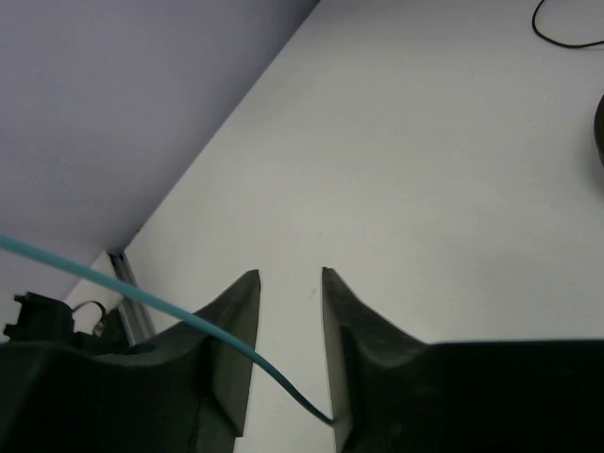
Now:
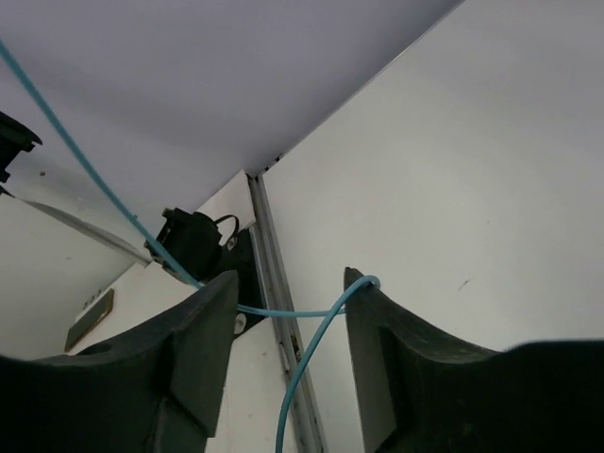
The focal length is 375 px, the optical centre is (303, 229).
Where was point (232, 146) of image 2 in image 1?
[87, 230]
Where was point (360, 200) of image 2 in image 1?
[218, 247]
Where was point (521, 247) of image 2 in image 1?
[348, 247]
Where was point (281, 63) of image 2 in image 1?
[120, 140]
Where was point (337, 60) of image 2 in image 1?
[176, 129]
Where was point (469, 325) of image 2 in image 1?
hidden
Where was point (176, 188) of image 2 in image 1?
[29, 288]
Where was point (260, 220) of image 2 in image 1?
[129, 296]
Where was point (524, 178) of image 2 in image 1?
[340, 191]
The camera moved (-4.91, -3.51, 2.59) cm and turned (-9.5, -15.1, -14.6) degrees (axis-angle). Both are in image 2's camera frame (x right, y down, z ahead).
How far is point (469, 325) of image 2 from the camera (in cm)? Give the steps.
In image 1: hidden, so can't triangulate
Estimated depth: about 32.0 cm
